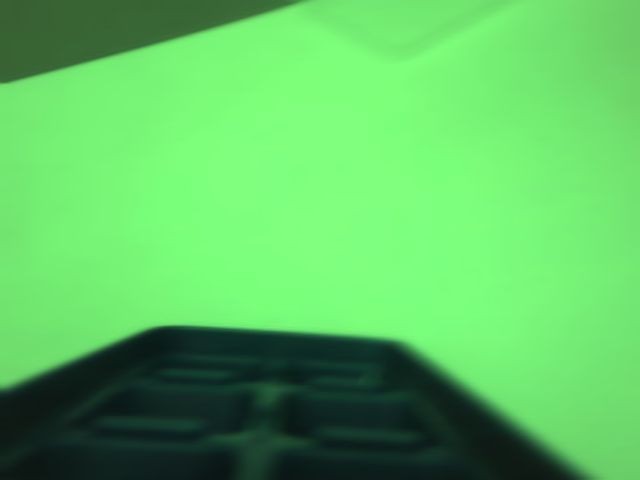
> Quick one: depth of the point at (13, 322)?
164 mm
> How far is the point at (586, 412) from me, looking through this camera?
152 mm
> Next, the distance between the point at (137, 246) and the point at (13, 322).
41 mm
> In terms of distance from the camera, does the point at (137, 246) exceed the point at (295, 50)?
no
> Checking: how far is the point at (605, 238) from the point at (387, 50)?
136 mm
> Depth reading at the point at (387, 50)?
273 mm
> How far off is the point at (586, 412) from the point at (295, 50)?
197 mm
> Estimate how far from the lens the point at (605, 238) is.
195 mm
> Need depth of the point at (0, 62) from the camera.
244 mm
